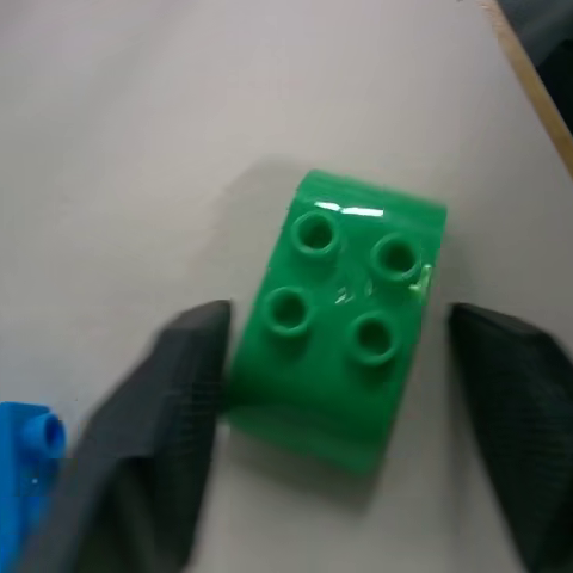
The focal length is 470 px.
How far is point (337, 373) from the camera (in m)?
0.082
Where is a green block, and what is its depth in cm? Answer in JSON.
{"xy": [321, 364], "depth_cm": 8.2}
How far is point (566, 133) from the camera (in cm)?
11.5
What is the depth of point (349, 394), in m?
0.081
